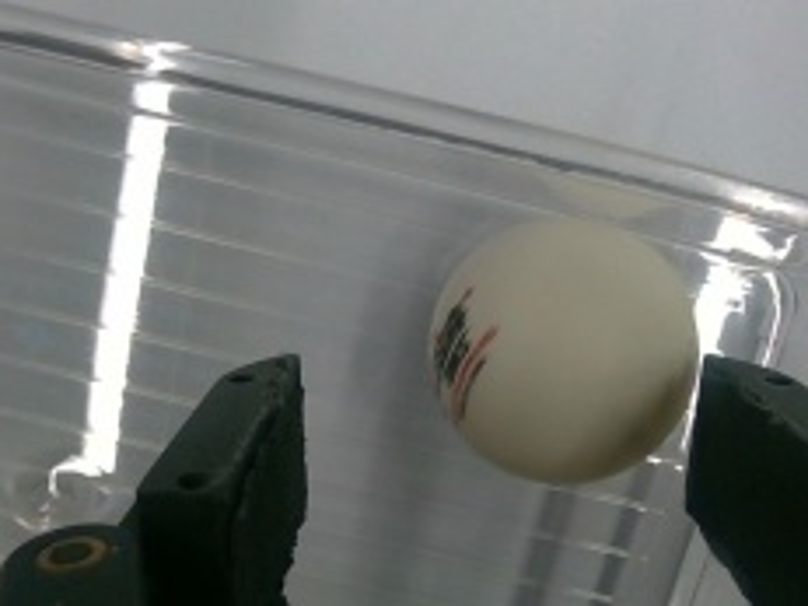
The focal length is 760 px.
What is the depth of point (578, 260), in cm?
10.9
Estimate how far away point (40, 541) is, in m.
0.068
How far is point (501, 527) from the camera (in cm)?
15.8
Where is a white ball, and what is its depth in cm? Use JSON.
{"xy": [564, 355], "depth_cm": 10.6}
